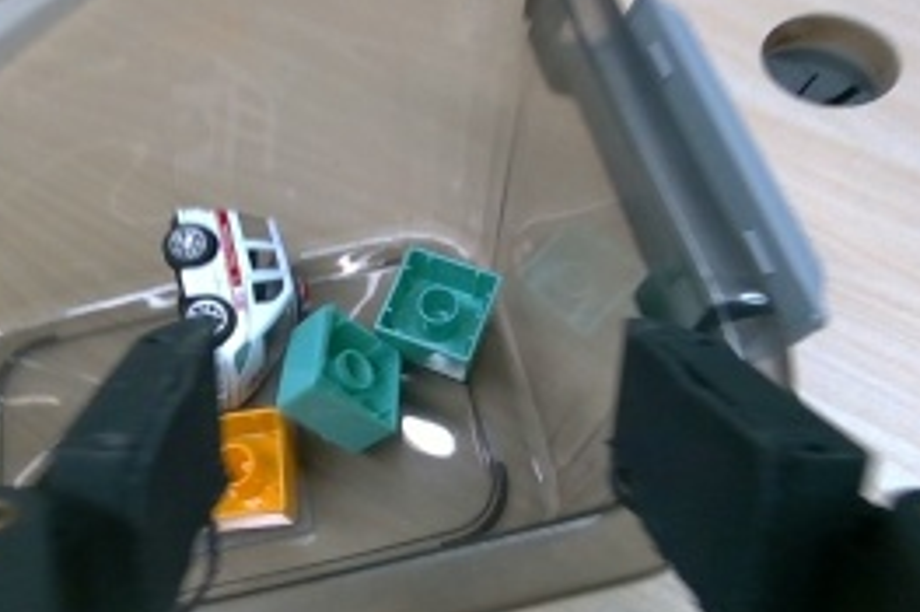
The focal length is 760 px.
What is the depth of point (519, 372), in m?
0.25
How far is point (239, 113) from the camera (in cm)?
23.7
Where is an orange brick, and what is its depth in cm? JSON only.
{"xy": [253, 466], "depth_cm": 22.9}
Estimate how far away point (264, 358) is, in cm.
23.8
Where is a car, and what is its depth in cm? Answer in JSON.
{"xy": [229, 278], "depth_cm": 23.7}
